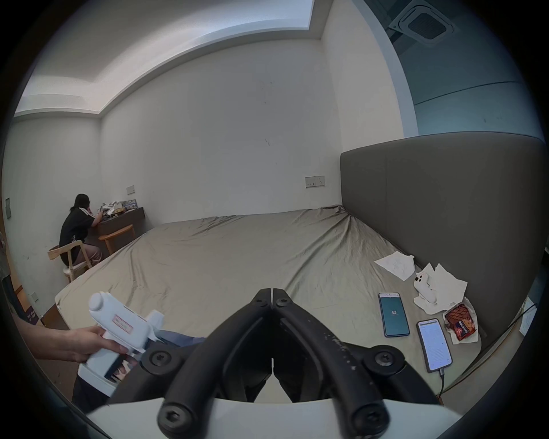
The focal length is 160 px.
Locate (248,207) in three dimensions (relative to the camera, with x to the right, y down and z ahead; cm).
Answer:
(-24.9, -12.2, 151.2)

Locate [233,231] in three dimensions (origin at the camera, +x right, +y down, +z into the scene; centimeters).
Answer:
(-29.3, 8.3, 112.5)

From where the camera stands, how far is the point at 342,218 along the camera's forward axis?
1.12 meters

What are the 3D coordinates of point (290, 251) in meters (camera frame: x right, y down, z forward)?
(0.074, 0.152, 0.772)

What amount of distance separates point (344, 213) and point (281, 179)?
2.034ft

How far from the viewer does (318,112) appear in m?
1.22

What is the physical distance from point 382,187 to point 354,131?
0.59 meters

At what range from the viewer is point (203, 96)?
119.4cm

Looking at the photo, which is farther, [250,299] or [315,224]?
[315,224]

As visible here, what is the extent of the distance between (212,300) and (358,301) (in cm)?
47.6

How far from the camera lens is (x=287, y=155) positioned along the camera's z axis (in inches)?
53.36

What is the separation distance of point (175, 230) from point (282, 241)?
3.385ft

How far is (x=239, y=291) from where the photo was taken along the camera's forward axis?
21.00 inches

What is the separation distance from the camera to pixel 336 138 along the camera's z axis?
4.203 ft

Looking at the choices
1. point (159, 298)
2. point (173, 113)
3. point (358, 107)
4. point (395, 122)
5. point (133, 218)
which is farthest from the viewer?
point (133, 218)

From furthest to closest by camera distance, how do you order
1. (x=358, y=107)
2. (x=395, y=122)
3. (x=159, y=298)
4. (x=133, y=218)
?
(x=133, y=218), (x=358, y=107), (x=395, y=122), (x=159, y=298)

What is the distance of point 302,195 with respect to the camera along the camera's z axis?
4.778 ft

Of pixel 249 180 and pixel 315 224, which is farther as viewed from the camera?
pixel 249 180

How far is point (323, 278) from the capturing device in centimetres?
54.8

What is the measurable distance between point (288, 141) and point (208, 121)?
79.1cm

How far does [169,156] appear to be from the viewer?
1.38 m

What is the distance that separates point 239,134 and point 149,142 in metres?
1.09
